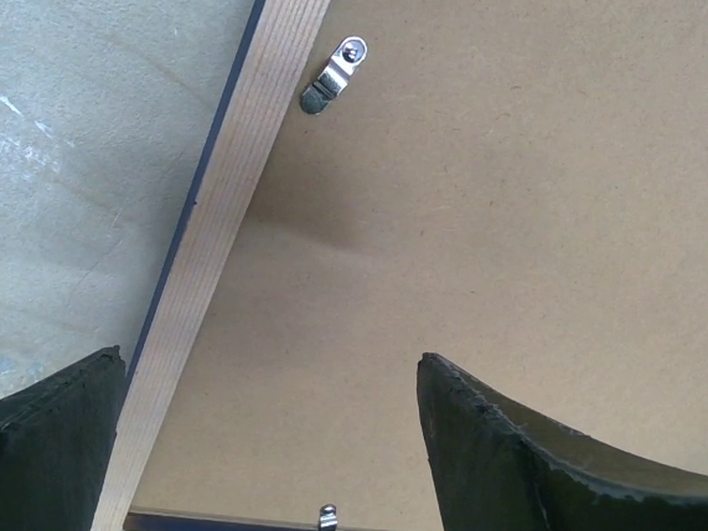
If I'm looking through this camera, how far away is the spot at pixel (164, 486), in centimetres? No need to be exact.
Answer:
Looks like 22 cm.
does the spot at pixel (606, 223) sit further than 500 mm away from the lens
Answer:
No.
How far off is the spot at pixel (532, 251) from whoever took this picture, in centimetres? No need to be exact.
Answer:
The camera is 21 cm from the spot at pixel (532, 251).
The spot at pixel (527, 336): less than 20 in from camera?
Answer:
Yes.
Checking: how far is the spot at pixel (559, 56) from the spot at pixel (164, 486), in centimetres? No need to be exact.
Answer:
The distance is about 22 cm.
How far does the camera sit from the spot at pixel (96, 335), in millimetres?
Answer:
Roughly 174 mm.
